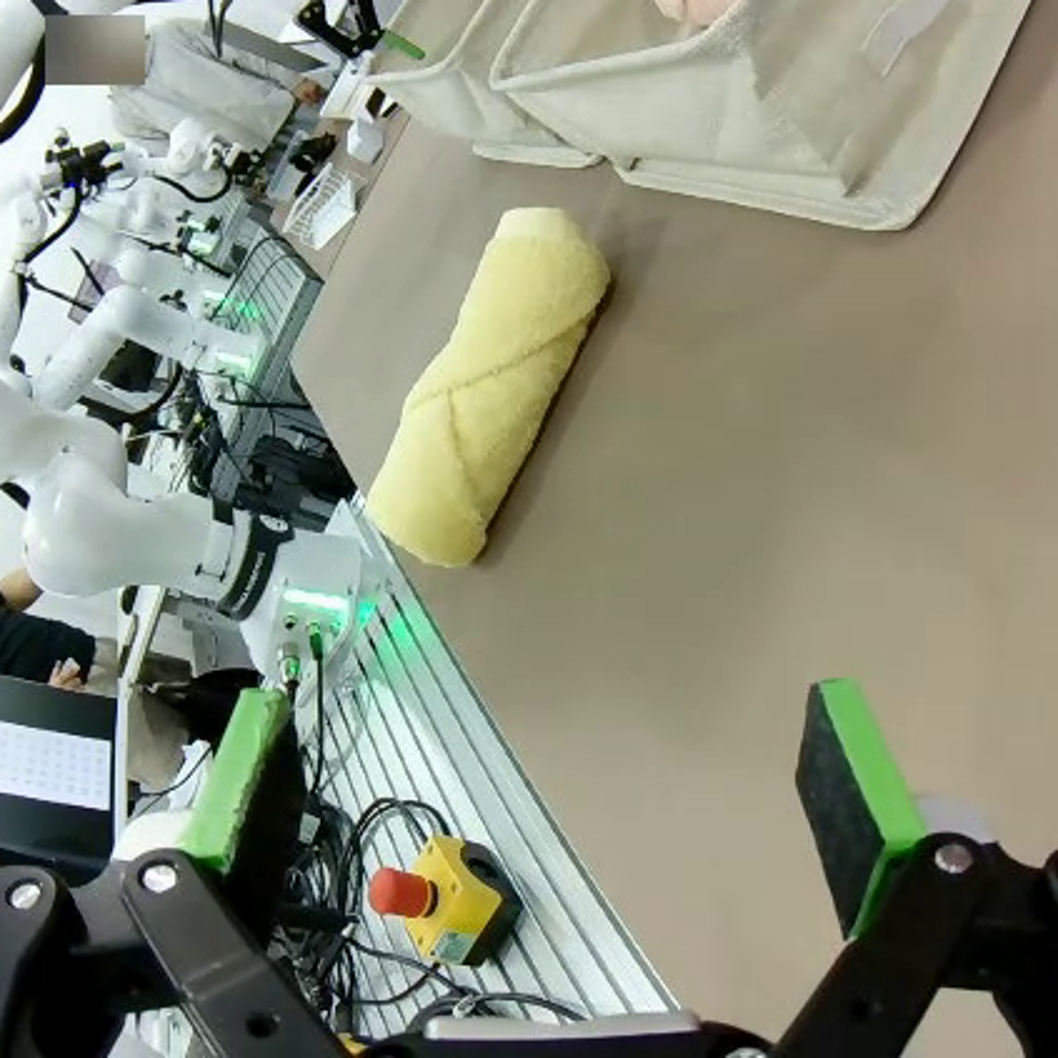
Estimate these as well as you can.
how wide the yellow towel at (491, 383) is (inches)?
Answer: about 3.1 in
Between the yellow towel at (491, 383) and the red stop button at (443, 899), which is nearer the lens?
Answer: the yellow towel
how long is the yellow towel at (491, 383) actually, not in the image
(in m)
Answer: about 0.221 m
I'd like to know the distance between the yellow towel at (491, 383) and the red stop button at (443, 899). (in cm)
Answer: about 38.5 cm
